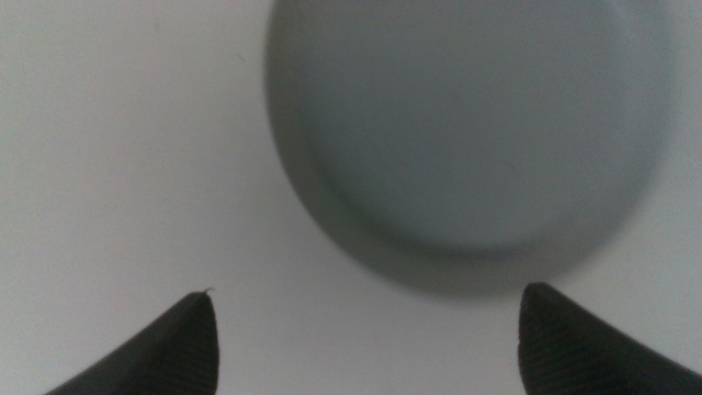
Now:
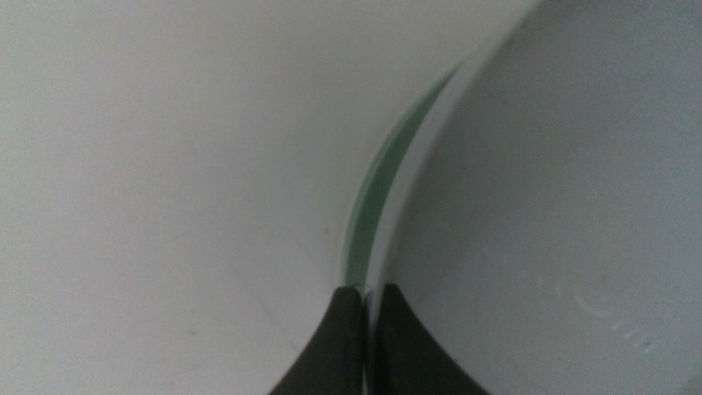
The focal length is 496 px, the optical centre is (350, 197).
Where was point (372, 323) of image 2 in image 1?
on the gripper
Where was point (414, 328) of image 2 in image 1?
on the gripper
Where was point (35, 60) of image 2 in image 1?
out of view
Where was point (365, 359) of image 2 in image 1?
on the gripper
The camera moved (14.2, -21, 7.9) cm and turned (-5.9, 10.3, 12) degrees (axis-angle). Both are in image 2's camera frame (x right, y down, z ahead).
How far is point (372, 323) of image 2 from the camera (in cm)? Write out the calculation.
Match in image 1: it moves with the camera, so can't triangulate
Estimated depth ≈ 11.0 cm
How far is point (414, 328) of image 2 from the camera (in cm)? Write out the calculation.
Match in image 1: it moves with the camera, so can't triangulate
Estimated depth ≈ 9.5 cm
